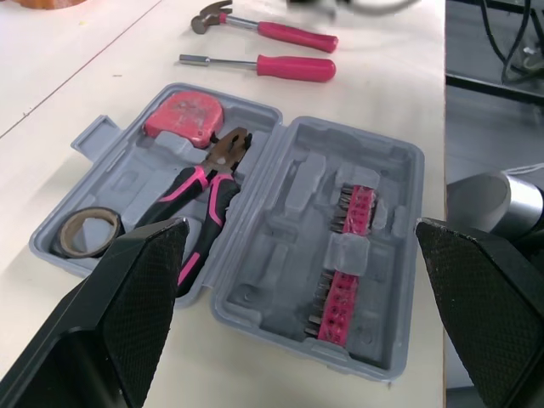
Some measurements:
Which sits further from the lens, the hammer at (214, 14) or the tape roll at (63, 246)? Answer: The hammer is more distant.
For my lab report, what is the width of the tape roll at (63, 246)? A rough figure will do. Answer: Just about 5 centimeters.
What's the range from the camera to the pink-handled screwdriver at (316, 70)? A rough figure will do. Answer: The pink-handled screwdriver at (316, 70) sits about 36 centimeters away.
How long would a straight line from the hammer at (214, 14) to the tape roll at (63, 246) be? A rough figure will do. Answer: Roughly 34 centimeters in a straight line.
